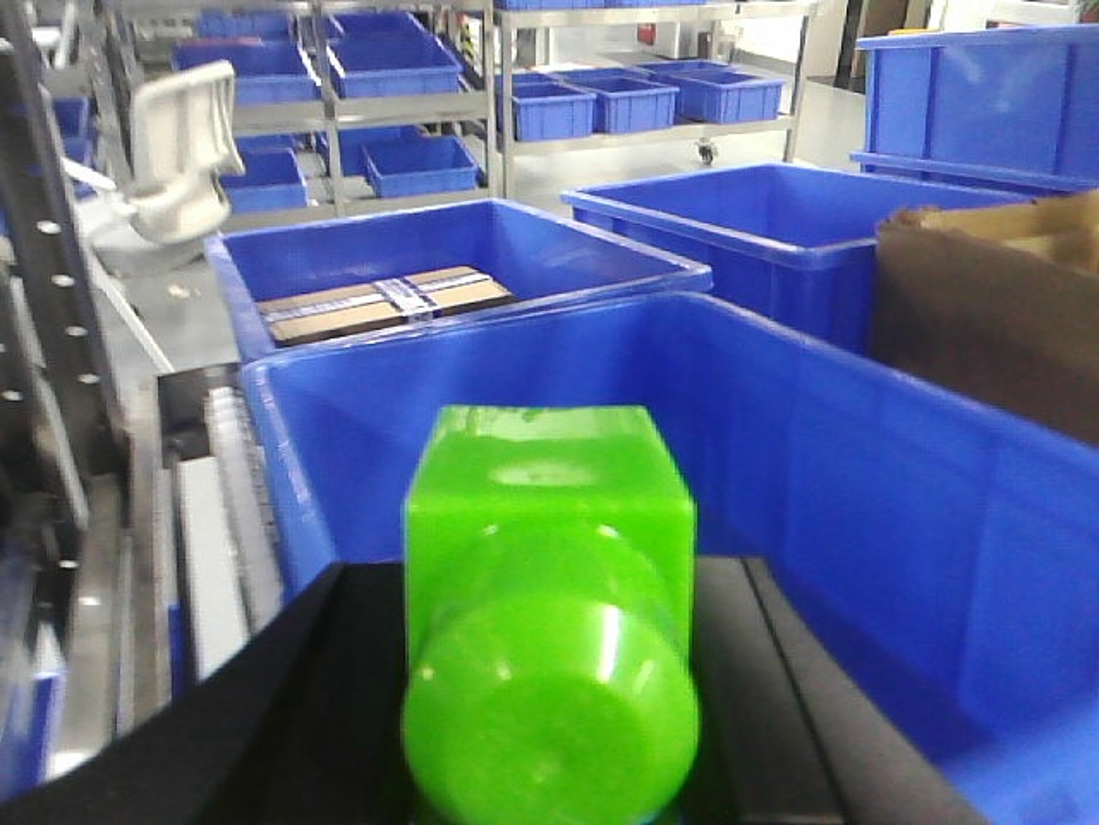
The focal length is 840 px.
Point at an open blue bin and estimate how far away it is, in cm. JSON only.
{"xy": [893, 518], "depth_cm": 46.0}
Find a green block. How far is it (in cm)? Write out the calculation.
Pixel: (546, 490)
Opposite edges: (406, 615), (691, 615)
Span in the image = 691 - 406 = 285 px
Real span ~ 3.0 cm
Depth = focal length * real span / span in the image = 840 * 3.0 / 285 = 8.8 cm
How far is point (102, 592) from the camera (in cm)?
66.9
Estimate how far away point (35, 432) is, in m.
0.728
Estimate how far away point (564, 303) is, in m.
0.607
